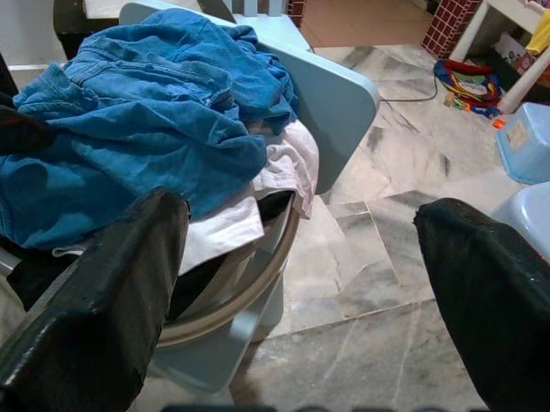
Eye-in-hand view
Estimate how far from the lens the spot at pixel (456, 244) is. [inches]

About 3.2in from the camera.

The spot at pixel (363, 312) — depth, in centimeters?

Close to 95.9cm.

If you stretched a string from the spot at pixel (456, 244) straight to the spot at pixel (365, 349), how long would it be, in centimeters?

I'd say 91.0cm.

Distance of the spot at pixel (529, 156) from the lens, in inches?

Around 49.9in.

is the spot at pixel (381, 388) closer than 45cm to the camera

No

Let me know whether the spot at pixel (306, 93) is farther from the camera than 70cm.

No

